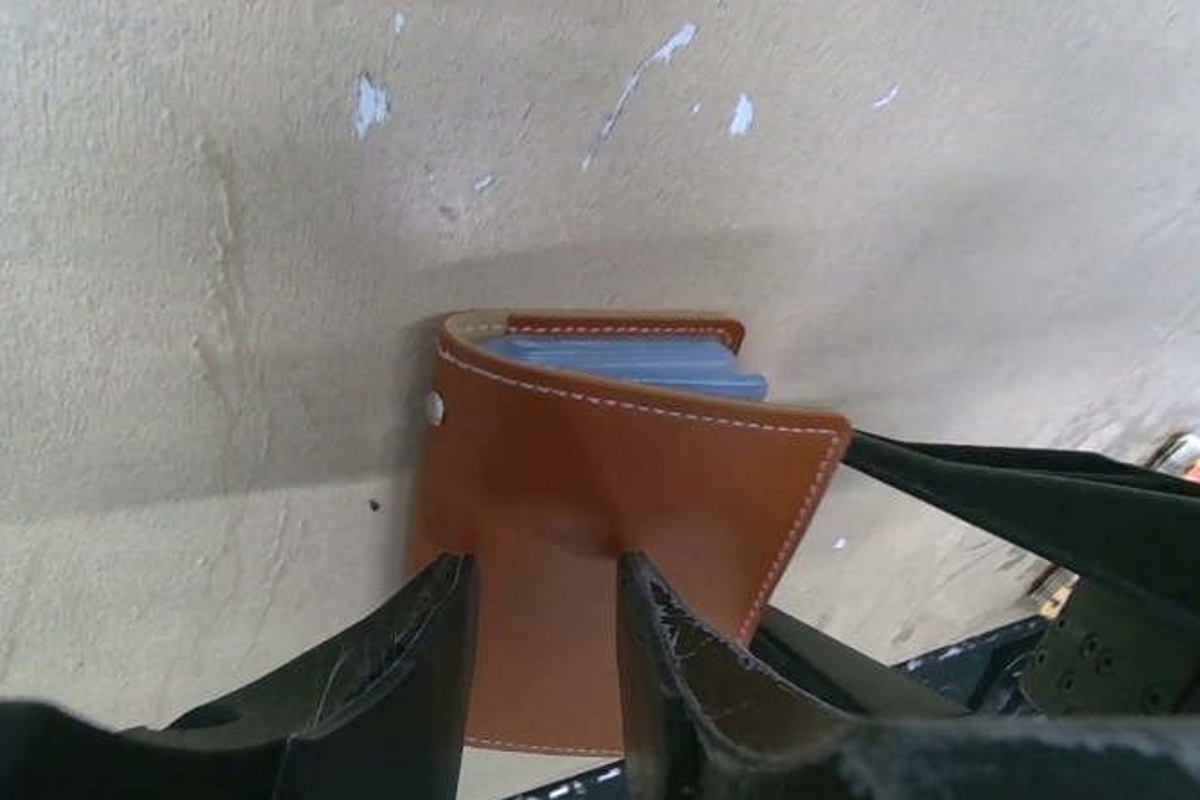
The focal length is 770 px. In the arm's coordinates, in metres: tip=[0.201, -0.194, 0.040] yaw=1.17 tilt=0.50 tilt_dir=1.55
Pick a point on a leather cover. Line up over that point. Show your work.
Leather cover: at (582, 467)
Spot straight below the gripper: (536, 554)
Error right in the picture ≈ 0.009 m
Error up in the picture ≈ 0.019 m
Picture right, in the arm's axes = (cos(yaw), sin(yaw)) = (cos(1.17), sin(1.17)) = (0.390, 0.921)
Picture up, in the arm's axes = (-sin(yaw), cos(yaw)) = (-0.921, 0.390)
Move = error right · picture right + error up · picture up = 0.009 · (0.390, 0.921) + 0.019 · (-0.921, 0.390) = (-0.014, 0.016) m
Goal = tip + move = (0.201, -0.194) + (-0.014, 0.016) = (0.187, -0.178) m
Distance to move = √((-0.014)² + 0.016²) = 0.021 m
Already lined up (within 0.02 m)? 0.021 ≥ 0.02, so no
